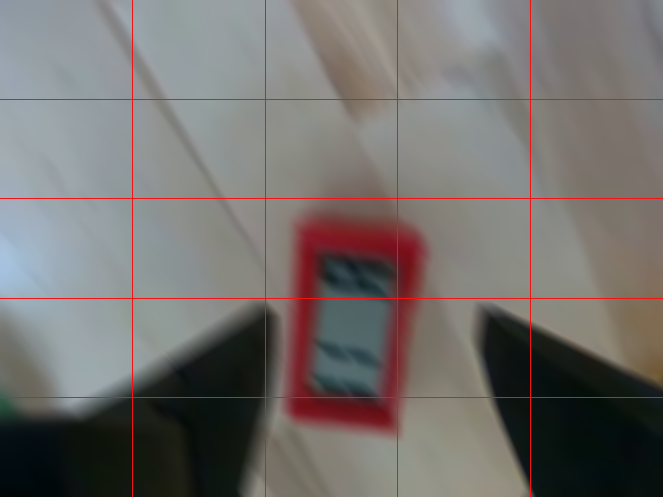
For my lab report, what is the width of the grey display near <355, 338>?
0.8 in
